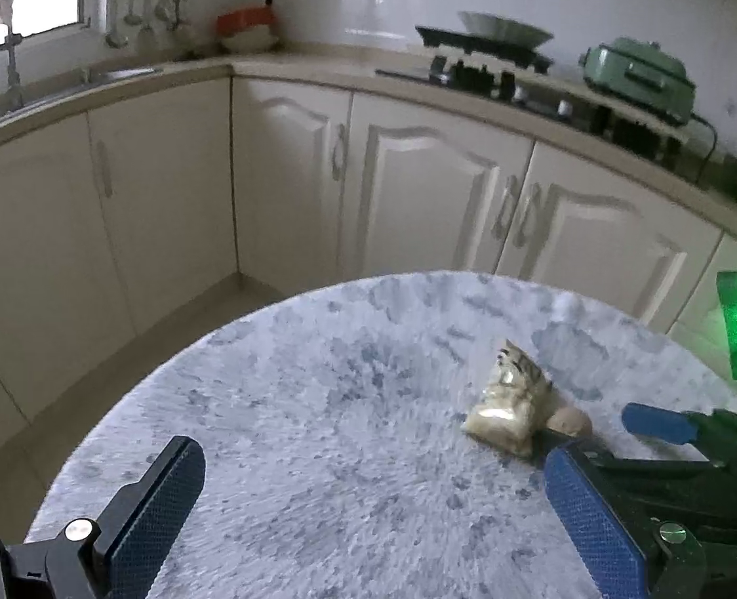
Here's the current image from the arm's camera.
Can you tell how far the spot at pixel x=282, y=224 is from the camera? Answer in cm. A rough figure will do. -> 117cm.
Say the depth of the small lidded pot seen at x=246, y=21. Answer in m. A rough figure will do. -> 1.34m.
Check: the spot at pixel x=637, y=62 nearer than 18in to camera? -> No.
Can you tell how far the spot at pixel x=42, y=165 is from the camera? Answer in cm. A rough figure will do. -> 66cm.
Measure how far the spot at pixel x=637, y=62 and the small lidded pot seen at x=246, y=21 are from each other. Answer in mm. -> 1403mm.
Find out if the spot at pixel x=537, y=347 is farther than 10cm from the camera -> Yes.
